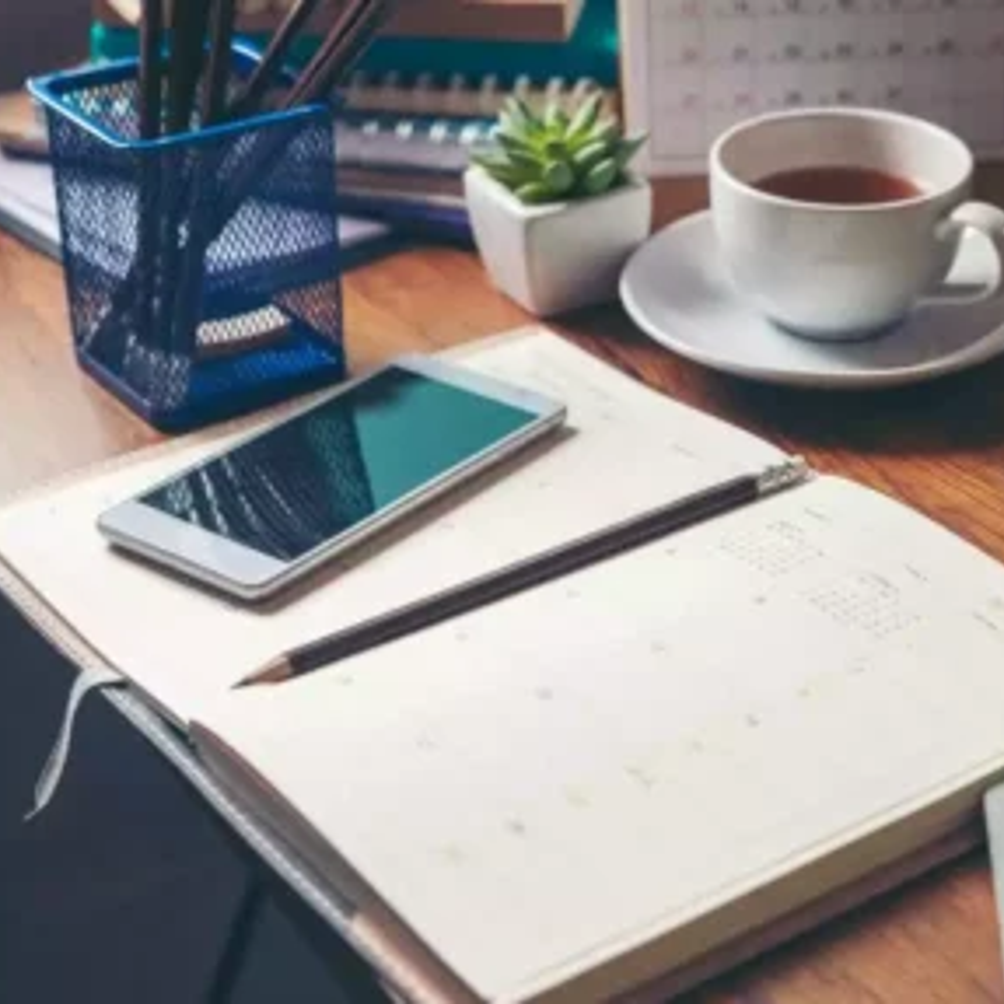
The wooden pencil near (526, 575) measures seven millimetres across.
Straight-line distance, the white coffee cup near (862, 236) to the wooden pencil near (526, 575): one hundred sixty-eight millimetres.
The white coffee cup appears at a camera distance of one thousand thirty-two millimetres.
